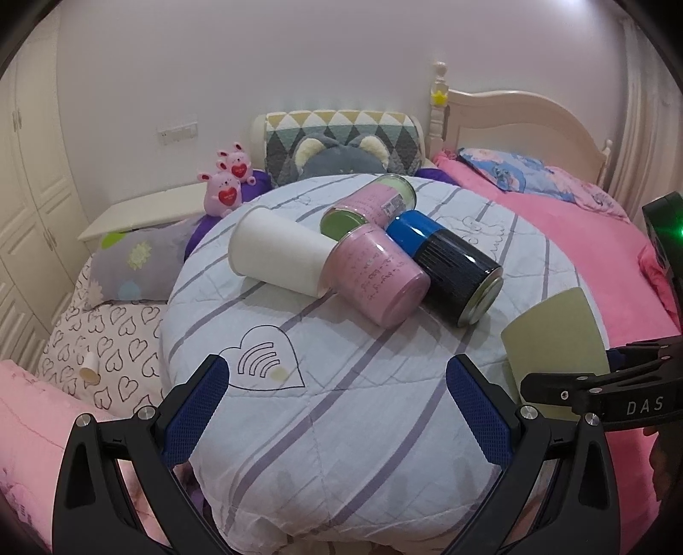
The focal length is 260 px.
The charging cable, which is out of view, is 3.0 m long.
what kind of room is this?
A bedroom
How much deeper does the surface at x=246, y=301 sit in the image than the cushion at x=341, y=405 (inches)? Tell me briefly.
That's about 2.9 in.
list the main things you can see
Cups, pink and dark cans, a quilted cover, pink pig toys, pillows, a bed, a white cabinet and gripper parts.
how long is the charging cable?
The charging cable is 3.0 m long.
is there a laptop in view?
No, there's no laptop in view.
